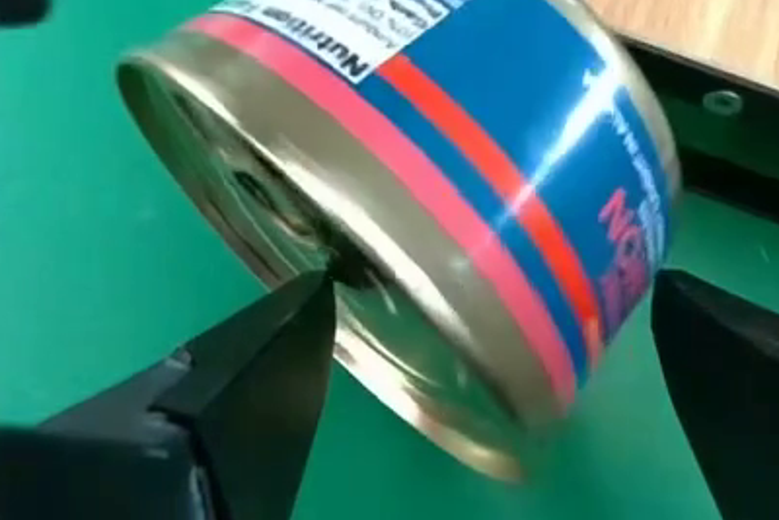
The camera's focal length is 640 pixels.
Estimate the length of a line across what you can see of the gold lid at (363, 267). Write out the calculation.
Physical size ≈ 7.8 cm
Edges: (155, 49), (528, 439)
Size in the image = √((528 − 155)² + (439 − 49)²) = 540 px
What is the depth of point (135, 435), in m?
0.06
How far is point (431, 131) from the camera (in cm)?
8.4
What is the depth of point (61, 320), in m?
0.14
